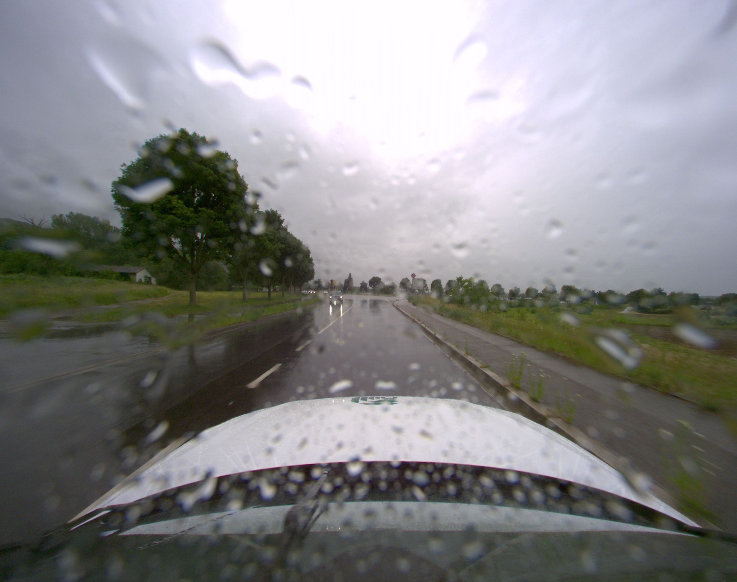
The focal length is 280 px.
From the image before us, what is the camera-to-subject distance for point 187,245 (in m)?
18.9

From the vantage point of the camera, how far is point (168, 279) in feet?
211

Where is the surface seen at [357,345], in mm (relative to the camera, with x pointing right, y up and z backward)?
(-310, -1544, -8230)

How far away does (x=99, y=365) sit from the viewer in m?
6.13

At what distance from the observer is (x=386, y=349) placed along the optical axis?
7.47m

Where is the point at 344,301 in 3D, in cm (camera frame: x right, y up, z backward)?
(-349, -155, -4177)

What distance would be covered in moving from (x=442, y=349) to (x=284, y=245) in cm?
3198

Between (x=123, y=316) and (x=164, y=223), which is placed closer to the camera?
(x=123, y=316)

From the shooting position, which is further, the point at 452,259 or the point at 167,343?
the point at 452,259

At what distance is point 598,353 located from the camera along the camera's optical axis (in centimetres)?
556

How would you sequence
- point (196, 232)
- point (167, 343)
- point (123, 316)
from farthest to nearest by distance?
point (196, 232), point (123, 316), point (167, 343)

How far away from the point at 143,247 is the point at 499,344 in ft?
69.6

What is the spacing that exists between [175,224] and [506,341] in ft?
57.5

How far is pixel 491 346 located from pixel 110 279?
8515cm

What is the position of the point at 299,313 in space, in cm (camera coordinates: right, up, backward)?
(-585, -189, -2436)

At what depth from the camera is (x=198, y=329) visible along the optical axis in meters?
10.4

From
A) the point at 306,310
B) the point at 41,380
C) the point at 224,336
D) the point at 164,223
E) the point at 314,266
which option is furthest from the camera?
the point at 314,266

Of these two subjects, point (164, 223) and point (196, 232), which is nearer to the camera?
point (164, 223)

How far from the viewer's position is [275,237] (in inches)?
1197

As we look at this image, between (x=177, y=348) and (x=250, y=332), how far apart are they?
16.2ft

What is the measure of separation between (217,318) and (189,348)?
4111 millimetres

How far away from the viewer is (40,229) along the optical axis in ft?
167

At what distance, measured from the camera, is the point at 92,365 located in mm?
6137
